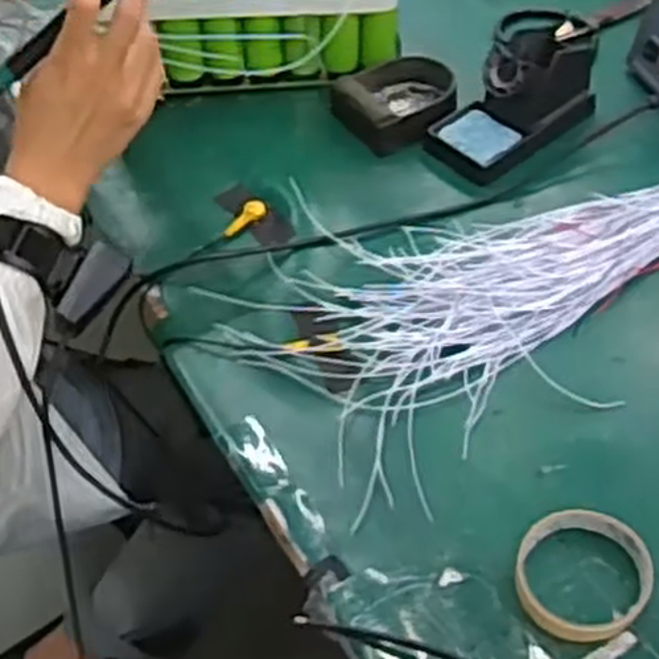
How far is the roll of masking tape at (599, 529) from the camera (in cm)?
60.3
